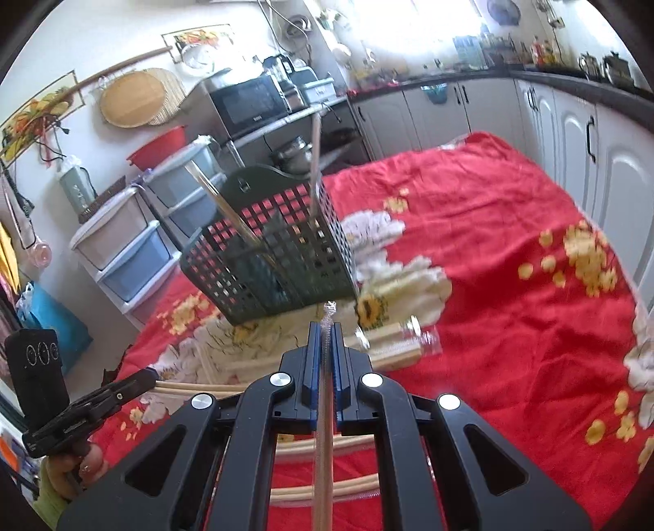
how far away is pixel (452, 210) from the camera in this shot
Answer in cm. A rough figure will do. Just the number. 30
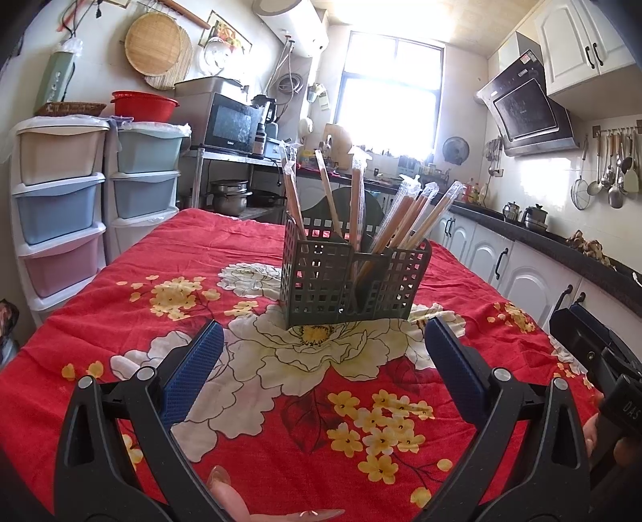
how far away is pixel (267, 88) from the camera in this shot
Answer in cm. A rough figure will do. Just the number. 183
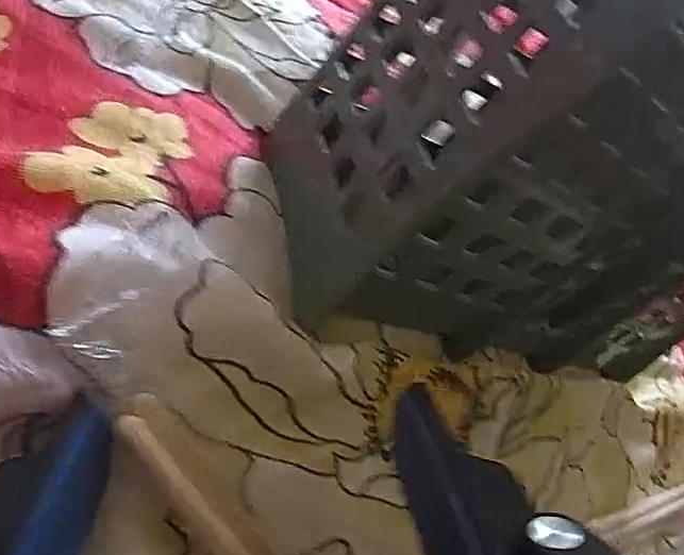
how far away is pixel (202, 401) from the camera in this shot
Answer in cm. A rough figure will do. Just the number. 12
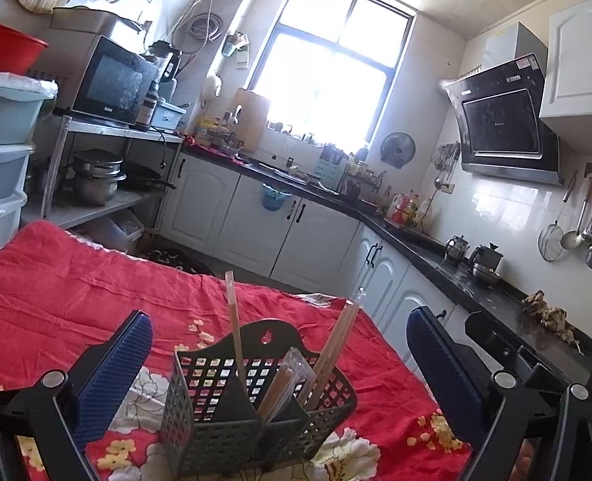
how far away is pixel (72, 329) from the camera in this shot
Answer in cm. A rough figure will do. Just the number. 32
